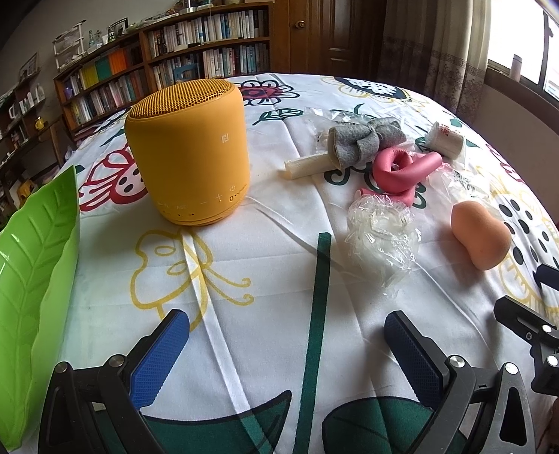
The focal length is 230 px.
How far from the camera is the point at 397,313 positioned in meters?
0.094

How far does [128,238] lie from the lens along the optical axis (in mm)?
143

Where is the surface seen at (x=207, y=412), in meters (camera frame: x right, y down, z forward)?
(-0.034, 0.083, 0.076)

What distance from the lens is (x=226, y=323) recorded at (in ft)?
0.350

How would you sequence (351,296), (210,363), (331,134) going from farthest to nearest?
(331,134)
(351,296)
(210,363)

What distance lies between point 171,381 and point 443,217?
0.708 ft

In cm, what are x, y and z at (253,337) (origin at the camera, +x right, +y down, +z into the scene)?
(-1.3, 5.3, 10.2)

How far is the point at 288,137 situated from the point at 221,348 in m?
0.198

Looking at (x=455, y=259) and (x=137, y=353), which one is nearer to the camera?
(x=137, y=353)

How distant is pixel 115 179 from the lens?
19.5 cm

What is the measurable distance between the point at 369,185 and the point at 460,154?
0.149 m

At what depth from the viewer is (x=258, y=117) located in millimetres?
258

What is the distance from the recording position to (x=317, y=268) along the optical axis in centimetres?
12.7

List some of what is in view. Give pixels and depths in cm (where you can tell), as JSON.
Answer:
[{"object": "green leaf-shaped dish", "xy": [23, 290]}, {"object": "yellow speaker", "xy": [188, 155], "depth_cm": 10.4}]

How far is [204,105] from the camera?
0.093 m

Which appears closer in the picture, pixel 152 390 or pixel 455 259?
pixel 152 390

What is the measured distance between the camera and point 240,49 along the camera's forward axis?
44.80 inches

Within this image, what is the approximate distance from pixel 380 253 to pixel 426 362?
0.054 metres
